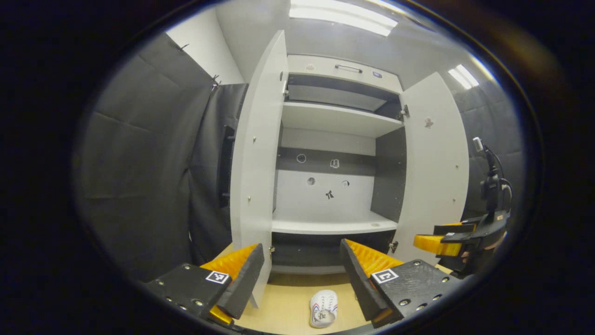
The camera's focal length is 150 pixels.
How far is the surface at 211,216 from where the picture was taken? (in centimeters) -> 62.3
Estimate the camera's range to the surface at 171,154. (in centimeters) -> 60.2
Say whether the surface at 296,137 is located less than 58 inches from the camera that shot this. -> yes
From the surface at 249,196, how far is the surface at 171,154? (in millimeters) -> 753
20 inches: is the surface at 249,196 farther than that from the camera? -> no
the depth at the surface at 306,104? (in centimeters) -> 49.5
